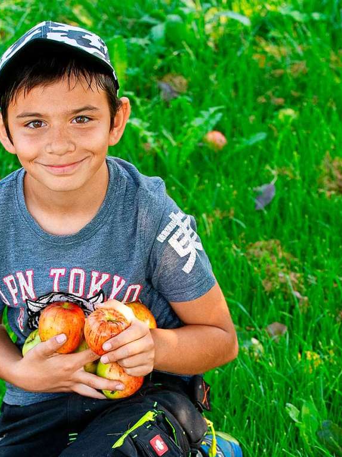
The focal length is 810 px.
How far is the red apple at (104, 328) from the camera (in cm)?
197.2
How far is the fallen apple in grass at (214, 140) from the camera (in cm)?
390.4
